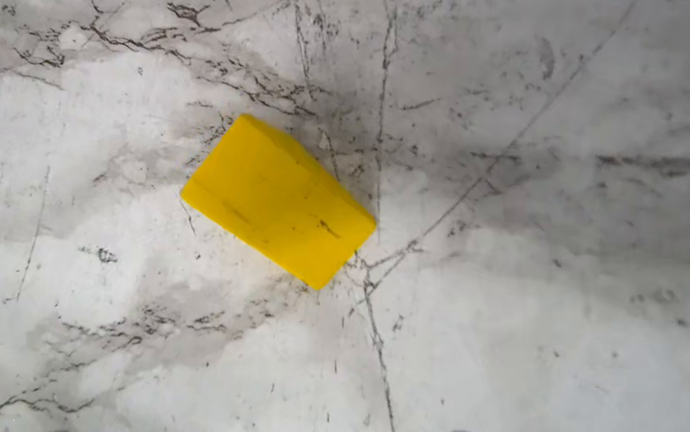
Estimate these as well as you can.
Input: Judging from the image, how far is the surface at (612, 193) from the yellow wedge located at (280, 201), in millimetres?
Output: Approximately 91 millimetres.
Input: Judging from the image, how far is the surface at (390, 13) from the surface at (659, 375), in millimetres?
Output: Approximately 120 millimetres.
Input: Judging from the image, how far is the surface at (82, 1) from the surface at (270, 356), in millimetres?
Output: Approximately 150 millimetres.
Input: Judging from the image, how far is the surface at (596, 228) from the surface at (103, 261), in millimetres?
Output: Approximately 165 millimetres.
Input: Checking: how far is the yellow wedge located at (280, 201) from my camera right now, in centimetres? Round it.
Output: Approximately 15 centimetres.
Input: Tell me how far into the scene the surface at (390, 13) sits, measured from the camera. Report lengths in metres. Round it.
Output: Approximately 0.17 metres.
